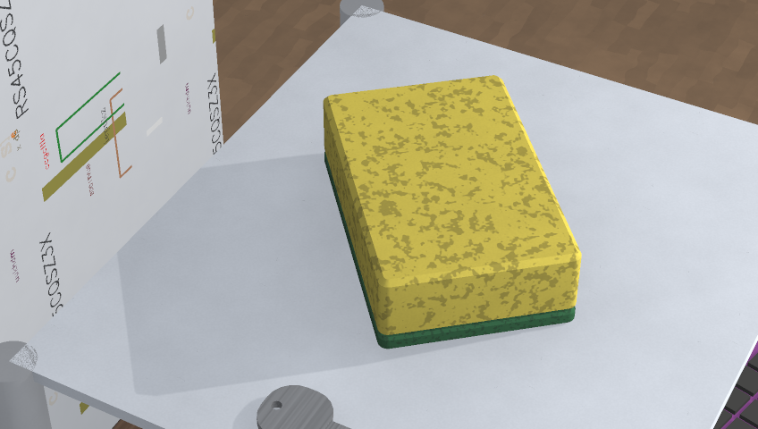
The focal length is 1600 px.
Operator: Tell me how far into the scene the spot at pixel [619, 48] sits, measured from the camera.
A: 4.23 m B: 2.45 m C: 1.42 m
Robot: B: 2.45 m
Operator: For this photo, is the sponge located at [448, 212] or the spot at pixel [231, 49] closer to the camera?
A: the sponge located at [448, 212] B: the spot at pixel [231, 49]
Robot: A: the sponge located at [448, 212]
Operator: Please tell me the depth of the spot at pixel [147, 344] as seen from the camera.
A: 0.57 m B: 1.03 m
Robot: A: 0.57 m
